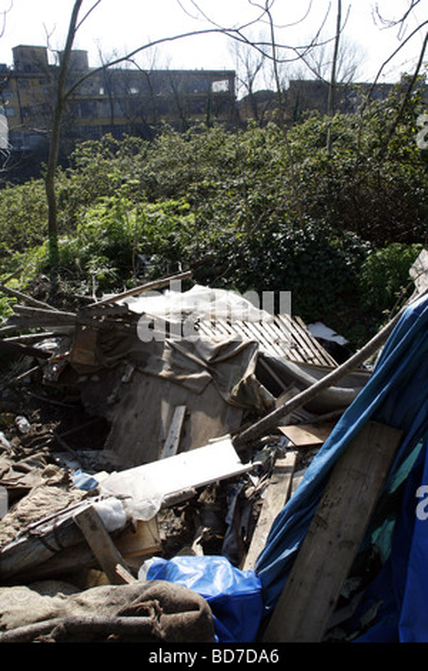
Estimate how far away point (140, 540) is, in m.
3.416
